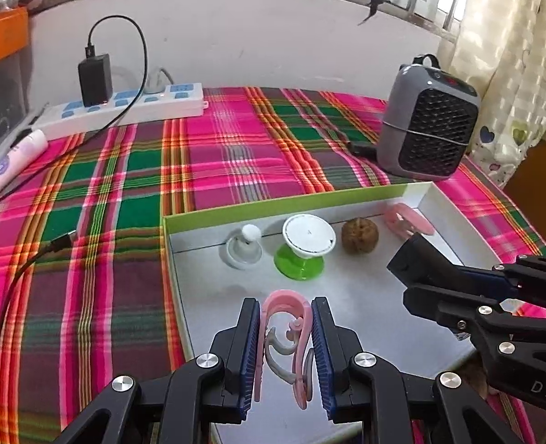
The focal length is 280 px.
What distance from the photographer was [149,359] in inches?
5.28

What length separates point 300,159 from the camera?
297 millimetres

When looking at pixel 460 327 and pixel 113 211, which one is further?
pixel 113 211

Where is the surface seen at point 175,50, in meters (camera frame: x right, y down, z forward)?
(-0.178, -0.310, 0.419)

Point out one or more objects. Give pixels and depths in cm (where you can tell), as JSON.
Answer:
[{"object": "grey fan heater", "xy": [428, 125], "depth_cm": 24.8}, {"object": "brown walnut", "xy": [358, 235], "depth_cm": 19.4}, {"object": "black cable", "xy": [10, 290]}, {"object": "pink clip", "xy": [408, 219], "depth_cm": 21.3}, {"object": "white power strip", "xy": [124, 104], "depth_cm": 30.5}]

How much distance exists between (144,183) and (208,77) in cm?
33.3

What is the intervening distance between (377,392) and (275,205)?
0.471ft

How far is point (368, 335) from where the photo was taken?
16.1 centimetres

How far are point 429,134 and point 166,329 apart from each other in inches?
11.59

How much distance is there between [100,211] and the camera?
0.21 m

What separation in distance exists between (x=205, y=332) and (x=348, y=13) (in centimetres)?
59.6

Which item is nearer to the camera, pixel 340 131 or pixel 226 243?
pixel 226 243

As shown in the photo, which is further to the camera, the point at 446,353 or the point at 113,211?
the point at 113,211

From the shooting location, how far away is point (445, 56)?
51.3cm

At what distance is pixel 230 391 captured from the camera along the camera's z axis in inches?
2.71

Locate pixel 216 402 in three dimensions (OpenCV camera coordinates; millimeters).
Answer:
(-16, 49, 64)

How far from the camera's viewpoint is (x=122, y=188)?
0.750 feet

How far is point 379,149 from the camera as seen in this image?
291 millimetres
